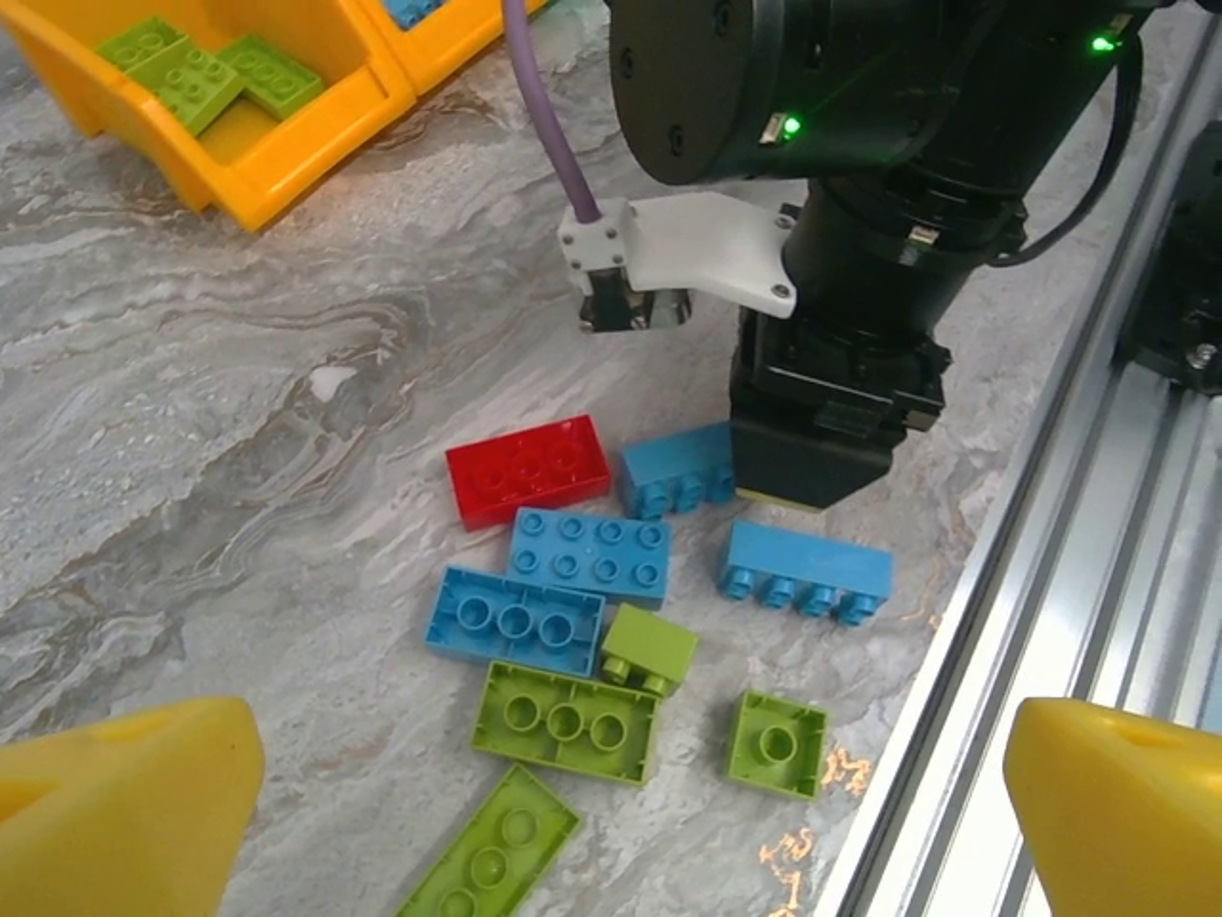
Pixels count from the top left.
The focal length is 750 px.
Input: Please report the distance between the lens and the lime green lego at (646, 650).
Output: about 27.1 centimetres
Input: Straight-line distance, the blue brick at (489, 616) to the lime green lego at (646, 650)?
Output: about 6.1 centimetres
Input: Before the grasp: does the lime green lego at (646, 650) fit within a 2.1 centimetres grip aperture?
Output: no
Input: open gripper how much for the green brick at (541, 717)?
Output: about 3.1 centimetres
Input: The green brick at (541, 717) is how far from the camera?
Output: about 27.3 centimetres
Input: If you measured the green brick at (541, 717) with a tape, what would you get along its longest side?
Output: about 6.5 centimetres
